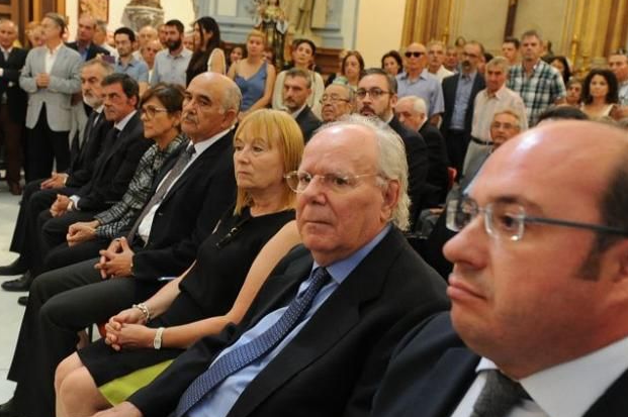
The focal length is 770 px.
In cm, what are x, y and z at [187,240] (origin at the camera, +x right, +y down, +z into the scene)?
(-49, 13, 297)

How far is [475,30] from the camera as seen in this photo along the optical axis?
35.8 feet

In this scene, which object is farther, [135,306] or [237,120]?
[237,120]

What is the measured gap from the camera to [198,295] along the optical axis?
248cm

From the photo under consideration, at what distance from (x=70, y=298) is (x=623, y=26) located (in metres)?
8.95

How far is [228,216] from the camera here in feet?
8.76

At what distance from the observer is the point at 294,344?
166 cm

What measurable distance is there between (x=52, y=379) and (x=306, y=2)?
23.4ft

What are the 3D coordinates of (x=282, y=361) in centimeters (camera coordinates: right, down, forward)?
(-7, 33, 165)

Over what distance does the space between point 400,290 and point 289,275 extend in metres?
0.38

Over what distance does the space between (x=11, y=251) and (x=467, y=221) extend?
4235mm

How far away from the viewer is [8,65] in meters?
6.82

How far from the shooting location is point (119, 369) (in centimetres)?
222

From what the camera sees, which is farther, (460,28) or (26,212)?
(460,28)

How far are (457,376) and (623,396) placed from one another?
10.6 inches

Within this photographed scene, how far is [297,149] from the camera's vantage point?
241 cm

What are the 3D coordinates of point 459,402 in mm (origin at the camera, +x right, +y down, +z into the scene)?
(220, 296, 1189)

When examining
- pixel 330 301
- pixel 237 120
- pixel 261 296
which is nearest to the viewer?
pixel 330 301

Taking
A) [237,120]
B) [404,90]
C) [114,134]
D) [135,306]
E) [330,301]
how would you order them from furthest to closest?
[404,90] → [114,134] → [237,120] → [135,306] → [330,301]

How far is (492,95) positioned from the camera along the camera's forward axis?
5640 mm

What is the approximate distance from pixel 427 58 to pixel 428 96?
2.33 feet

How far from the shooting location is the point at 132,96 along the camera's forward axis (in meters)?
4.29

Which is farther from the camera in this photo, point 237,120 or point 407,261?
point 237,120
